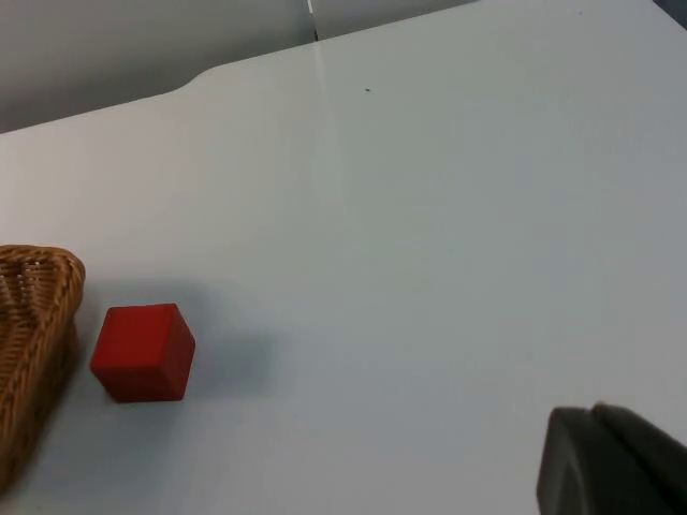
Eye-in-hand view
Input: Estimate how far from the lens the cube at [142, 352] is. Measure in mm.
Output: Around 433mm
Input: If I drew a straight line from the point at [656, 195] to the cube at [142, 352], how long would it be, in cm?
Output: Around 40.7cm
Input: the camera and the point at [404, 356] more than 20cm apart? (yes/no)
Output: Yes
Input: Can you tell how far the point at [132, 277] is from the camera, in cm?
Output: Around 54.6cm
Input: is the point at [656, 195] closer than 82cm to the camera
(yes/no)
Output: Yes
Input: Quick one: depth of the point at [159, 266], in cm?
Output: Around 54.9cm
